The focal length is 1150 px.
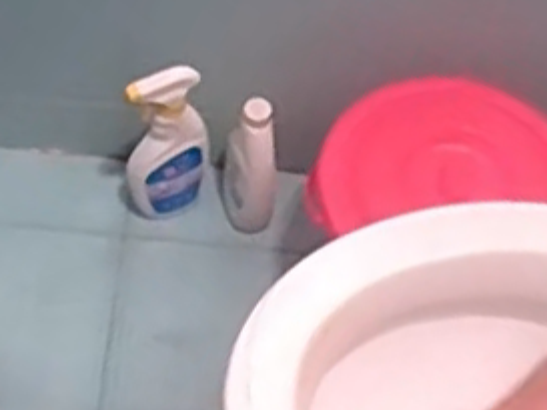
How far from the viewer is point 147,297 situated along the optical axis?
4.478ft

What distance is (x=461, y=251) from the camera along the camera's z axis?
98.2 centimetres

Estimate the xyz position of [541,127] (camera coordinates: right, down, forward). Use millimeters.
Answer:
(275, -82, 1218)

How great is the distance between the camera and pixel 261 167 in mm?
1296

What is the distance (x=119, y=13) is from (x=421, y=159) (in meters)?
0.38

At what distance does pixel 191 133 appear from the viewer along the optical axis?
50.75 inches

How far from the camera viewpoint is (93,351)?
132.4 centimetres

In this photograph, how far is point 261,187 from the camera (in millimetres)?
1315

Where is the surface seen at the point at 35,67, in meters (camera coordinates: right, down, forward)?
(-0.285, -0.165, 1.354)

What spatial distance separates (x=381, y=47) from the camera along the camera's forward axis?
4.372 feet

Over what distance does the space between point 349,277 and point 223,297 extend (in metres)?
0.42

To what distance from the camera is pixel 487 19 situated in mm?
1301

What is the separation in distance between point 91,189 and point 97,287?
0.443ft

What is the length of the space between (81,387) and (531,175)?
0.54 meters

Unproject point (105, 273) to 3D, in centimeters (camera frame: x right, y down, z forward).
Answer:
(-20.2, 8.2, 138.3)

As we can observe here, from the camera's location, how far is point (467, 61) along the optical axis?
4.398 feet
